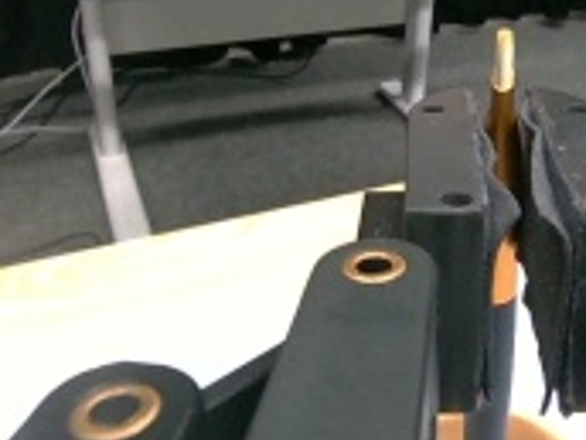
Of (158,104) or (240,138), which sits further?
(158,104)

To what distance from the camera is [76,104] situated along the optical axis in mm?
2009

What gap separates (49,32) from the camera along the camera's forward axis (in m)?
1.991

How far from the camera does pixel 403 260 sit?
0.251ft

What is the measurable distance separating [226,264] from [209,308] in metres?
0.036

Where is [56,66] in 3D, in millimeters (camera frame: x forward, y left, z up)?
(2049, 594, 399)

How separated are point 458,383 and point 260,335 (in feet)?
0.819

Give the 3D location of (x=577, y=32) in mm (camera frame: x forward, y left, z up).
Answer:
(2513, -1022, 679)

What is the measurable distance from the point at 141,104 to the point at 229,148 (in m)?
0.326

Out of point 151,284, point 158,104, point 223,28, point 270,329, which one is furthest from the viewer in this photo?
point 158,104

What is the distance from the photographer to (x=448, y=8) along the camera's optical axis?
7.669ft

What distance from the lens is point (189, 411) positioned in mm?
63

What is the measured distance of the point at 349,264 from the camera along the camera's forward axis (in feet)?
0.254

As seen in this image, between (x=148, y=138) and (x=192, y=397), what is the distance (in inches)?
71.51

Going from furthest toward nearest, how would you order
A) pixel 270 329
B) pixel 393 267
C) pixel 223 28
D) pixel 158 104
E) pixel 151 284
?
pixel 158 104, pixel 223 28, pixel 151 284, pixel 270 329, pixel 393 267

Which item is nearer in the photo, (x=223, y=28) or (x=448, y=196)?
(x=448, y=196)

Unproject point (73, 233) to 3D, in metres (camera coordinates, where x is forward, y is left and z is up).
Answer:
(1.547, 0.411, -0.024)

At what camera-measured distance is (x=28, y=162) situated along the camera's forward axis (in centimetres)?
177.0

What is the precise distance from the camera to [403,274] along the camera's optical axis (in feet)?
0.245

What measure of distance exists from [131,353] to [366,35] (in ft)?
7.161

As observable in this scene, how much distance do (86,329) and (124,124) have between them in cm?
158.5

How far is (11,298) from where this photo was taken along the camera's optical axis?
38.3 centimetres
